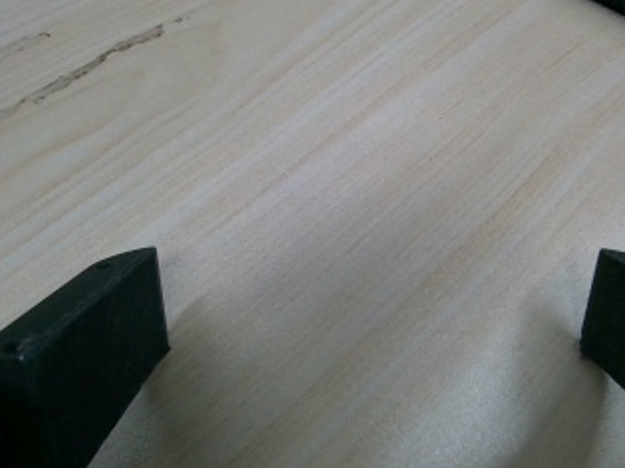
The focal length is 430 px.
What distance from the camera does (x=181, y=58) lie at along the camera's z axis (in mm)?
139

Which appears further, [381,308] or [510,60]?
[510,60]

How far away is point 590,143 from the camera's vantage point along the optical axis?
0.117m

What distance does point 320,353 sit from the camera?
0.095m

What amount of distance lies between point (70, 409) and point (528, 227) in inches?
4.04

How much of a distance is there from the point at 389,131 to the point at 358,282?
0.047 meters

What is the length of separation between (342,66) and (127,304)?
0.098 m

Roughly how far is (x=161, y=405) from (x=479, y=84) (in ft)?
0.403

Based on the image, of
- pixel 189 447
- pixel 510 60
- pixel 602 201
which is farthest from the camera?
pixel 510 60

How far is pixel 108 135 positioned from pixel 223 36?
50mm

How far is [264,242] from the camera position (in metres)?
0.108

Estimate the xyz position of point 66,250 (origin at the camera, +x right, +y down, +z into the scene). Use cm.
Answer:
(-6.1, 0.4, 10.9)

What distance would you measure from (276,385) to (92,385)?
1.57 inches

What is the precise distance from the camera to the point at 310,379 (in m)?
0.092

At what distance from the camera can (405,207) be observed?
11.1 cm

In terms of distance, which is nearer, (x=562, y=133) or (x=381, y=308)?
(x=381, y=308)

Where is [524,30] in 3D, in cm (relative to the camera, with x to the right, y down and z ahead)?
(7.1, -6.8, 13.9)

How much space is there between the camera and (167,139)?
0.124m

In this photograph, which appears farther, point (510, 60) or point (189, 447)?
point (510, 60)

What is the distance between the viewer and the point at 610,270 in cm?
7.5

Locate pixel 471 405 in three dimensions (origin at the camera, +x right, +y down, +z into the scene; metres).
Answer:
(0.033, 0.036, 0.088)

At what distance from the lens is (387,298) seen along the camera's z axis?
10.0 cm

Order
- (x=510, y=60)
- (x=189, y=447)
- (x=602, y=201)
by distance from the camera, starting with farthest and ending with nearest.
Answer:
(x=510, y=60), (x=602, y=201), (x=189, y=447)
